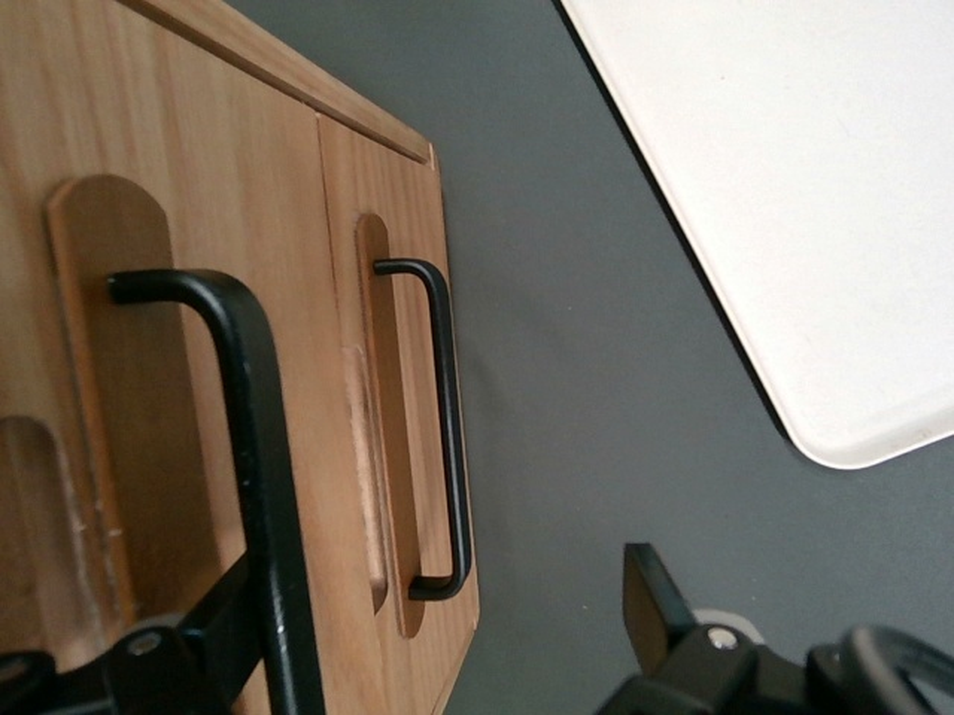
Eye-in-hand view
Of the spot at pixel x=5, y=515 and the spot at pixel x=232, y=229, the spot at pixel x=232, y=229 is lower.
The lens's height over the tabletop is 38.4 cm.
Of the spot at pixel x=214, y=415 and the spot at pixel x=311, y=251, the spot at pixel x=214, y=415 is higher.
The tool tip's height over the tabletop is 24.7 cm.
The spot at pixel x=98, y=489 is 29.1 cm above the tabletop.
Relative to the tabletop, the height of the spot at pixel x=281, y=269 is 20.5 cm.
